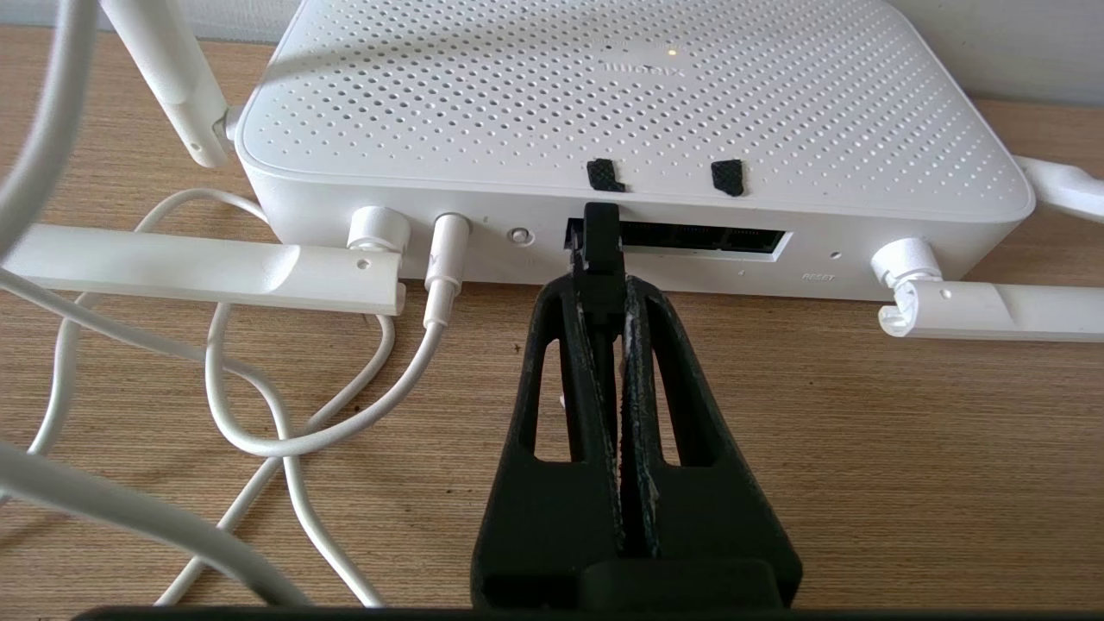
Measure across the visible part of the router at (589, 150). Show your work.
Actual size ≈ 19.6 cm
Edge pixels: (236, 150), (1005, 150)
Apparent size = 1005 - 236 = 769 px
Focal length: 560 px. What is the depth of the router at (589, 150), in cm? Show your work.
Depth = focal length · actual size / apparent size = 560 · 19.6 / 769 = 14.3 cm
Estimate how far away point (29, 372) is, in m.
0.134
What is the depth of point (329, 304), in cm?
12.0
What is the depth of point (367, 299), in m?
0.119
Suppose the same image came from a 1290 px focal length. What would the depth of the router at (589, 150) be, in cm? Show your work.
Depth = focal length · actual size / apparent size = 1290 · 19.6 / 769 = 32.9 cm
